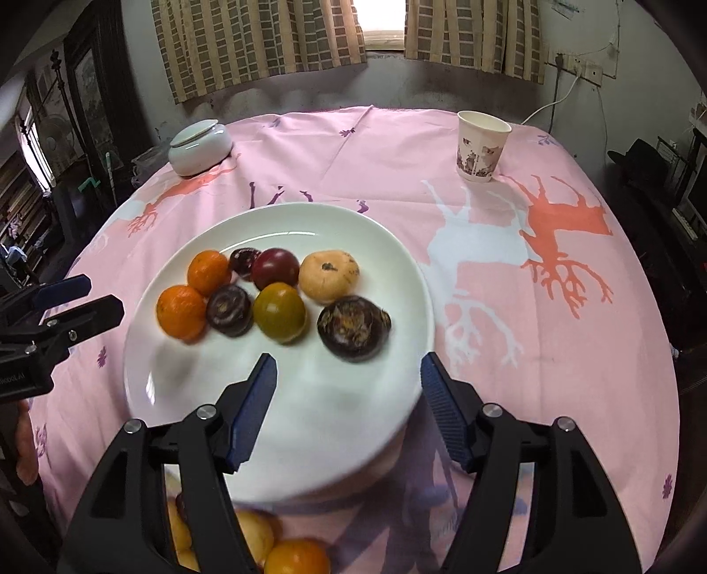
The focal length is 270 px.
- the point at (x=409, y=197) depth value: 30 cm.
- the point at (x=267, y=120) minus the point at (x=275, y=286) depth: 37 cm.
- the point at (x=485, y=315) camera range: 19 cm.
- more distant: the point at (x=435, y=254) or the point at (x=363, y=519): The point at (x=435, y=254).
